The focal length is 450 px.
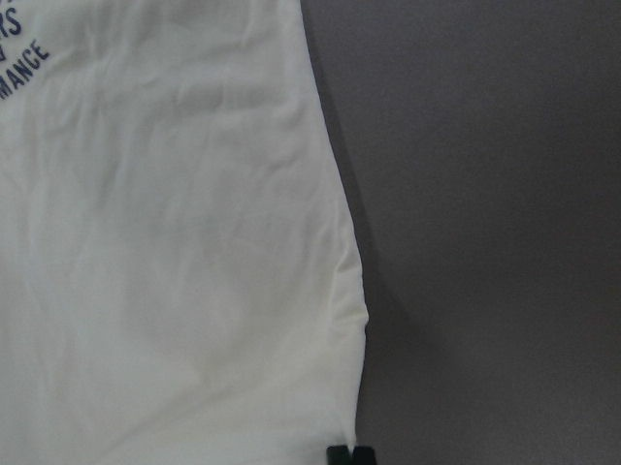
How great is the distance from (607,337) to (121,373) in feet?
0.727

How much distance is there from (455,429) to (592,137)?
13.9 cm

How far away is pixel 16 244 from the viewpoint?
0.737ft

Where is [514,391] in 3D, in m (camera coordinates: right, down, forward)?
(0.089, 0.070, 0.195)

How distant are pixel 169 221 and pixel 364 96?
4.22 inches

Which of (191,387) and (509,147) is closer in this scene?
(509,147)

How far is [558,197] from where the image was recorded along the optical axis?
189 mm

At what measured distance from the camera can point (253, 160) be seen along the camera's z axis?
20.6 centimetres

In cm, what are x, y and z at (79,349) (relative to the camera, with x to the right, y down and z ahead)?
(-11.5, 5.9, 22.2)

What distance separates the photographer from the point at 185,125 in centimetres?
21.0

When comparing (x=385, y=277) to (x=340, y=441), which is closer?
(x=340, y=441)

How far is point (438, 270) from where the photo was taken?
0.650 feet

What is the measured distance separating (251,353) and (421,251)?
0.299 feet

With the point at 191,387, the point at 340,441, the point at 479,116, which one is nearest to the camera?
the point at 340,441

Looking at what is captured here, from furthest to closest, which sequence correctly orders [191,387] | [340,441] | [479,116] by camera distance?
1. [191,387]
2. [479,116]
3. [340,441]

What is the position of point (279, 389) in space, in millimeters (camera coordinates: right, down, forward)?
(-15, 73, 205)

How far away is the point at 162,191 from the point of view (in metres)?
0.213

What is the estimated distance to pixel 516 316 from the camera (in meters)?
0.194

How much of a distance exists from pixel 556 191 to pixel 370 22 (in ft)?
0.355

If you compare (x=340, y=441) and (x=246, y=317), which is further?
(x=246, y=317)

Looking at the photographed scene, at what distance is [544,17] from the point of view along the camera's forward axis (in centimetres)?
18.7

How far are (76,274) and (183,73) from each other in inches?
4.38

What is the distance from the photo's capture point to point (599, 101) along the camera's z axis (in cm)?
18.5
